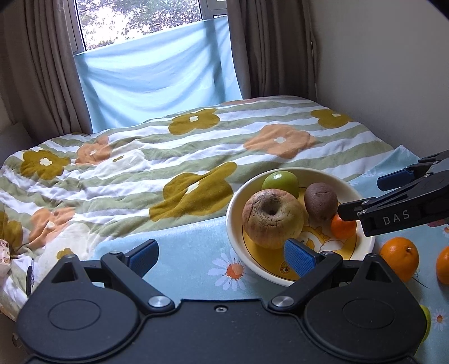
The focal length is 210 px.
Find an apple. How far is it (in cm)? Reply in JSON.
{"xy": [272, 214], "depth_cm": 22.9}
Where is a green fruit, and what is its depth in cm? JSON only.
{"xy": [283, 180], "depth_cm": 27.7}
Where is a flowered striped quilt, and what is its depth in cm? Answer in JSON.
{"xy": [72, 192], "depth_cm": 76.7}
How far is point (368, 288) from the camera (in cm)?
5.9
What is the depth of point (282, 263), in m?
0.237
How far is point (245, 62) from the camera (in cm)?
119.1
